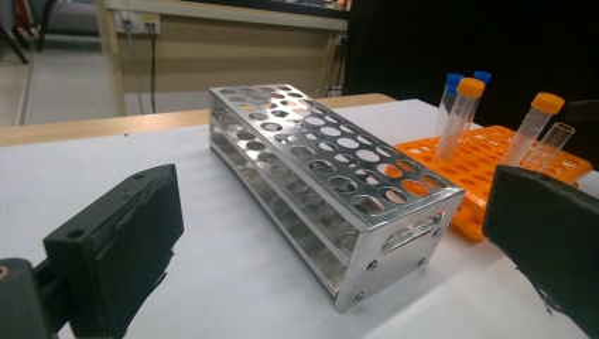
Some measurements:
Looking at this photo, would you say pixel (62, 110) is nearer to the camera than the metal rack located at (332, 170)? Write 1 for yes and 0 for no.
0
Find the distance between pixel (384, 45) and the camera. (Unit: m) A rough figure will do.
1.47 m
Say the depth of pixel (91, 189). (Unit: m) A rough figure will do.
0.27 m
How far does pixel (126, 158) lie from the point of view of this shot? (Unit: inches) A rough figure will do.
13 in
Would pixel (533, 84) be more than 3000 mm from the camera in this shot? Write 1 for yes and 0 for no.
0
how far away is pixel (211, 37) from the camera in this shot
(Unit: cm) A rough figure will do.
149 cm
